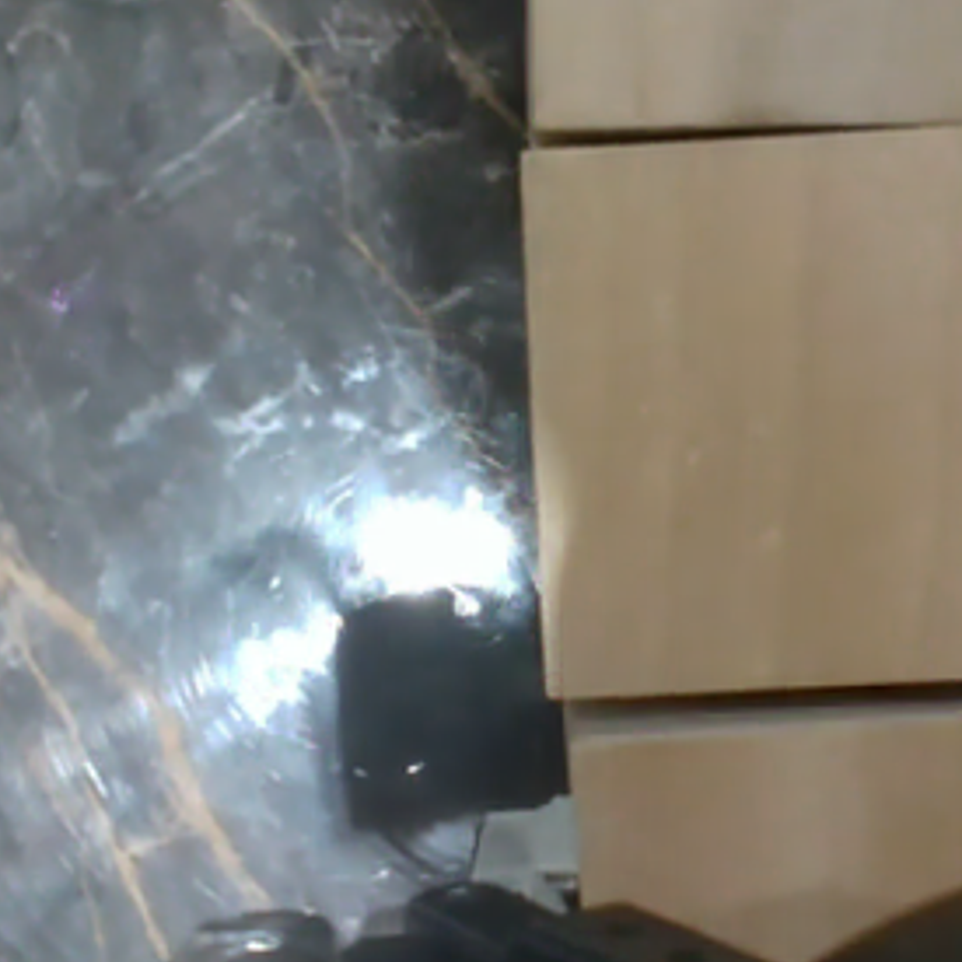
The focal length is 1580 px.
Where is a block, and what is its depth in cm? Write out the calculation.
Location: (792, 281)
Endpoints: (786, 137), (812, 685)
Size in the image = sqrt((812 - 786)**2 + (685 - 137)**2) = 549 px
Physical size ~ 6.0 cm
Depth = focal length * physical size / size in the image = 1580 * 6.0 / 549 = 17.3 cm
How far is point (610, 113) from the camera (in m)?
0.169
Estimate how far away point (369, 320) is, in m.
0.228
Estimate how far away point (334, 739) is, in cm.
23.2
